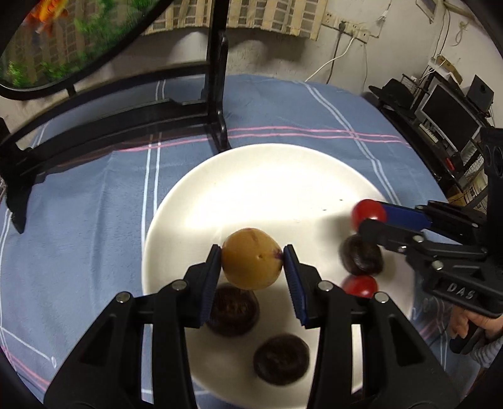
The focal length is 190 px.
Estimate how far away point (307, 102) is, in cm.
31.9
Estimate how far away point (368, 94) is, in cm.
94.1
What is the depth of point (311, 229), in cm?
18.8
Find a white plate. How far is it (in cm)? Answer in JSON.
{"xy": [251, 189], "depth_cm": 19.6}
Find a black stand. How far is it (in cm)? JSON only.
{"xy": [217, 94], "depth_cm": 19.3}
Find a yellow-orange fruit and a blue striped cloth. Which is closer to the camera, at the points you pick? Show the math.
Yellow-orange fruit: pixel (251, 259), depth ≈ 10.8 cm
Blue striped cloth: pixel (94, 204), depth ≈ 16.4 cm
Comparison: 10.8 < 16.4
Answer: yellow-orange fruit
